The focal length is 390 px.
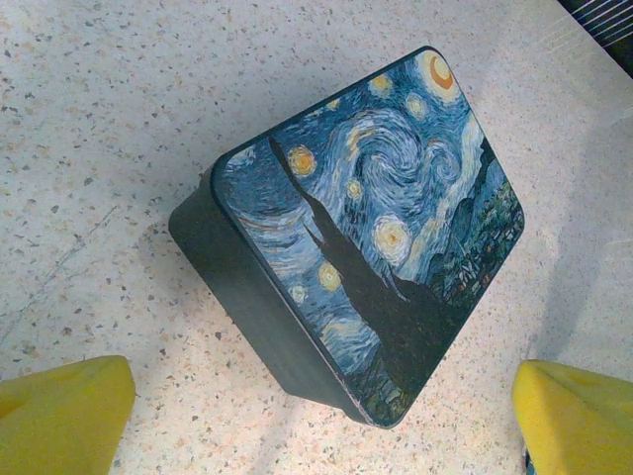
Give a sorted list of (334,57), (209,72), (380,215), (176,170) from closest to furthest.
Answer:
(380,215), (176,170), (209,72), (334,57)

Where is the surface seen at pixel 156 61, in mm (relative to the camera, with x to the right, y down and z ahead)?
(-87, -95, 207)

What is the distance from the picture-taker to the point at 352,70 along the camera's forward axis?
29.0 centimetres

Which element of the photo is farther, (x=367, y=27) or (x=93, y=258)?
(x=367, y=27)

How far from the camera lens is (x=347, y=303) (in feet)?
0.511

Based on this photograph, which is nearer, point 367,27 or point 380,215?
point 380,215

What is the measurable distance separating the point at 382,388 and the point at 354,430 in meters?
0.095

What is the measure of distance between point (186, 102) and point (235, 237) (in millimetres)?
114

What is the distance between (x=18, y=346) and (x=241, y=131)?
151 millimetres

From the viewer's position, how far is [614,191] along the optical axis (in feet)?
1.801

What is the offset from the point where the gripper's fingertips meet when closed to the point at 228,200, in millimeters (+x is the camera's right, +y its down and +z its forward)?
(-32, -47, 42)

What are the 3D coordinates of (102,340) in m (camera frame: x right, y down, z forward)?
(-0.095, 0.046, 0.170)

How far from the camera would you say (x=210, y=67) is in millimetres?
224

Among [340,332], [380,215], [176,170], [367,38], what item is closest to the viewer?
[340,332]

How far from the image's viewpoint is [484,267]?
8.31 inches

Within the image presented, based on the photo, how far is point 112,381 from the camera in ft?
0.280

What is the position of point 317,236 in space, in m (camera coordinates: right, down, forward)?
(0.001, 0.000, 0.153)

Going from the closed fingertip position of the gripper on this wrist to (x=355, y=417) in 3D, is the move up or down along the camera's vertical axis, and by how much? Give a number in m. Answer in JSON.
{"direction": "down", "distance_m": 0.040}

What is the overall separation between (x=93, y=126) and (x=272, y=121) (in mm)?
101

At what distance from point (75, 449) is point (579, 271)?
1.661ft

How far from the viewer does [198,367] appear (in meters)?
0.191

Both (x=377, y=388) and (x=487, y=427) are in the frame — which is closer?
(x=377, y=388)

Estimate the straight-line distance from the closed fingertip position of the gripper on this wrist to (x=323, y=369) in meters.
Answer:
0.061

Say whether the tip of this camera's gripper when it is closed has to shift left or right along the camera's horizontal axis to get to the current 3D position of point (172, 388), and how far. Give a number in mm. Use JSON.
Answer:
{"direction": "left", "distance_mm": 70}

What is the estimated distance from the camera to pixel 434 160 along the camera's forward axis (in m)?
0.202

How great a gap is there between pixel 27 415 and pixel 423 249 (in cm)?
16.0

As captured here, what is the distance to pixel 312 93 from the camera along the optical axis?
0.264m
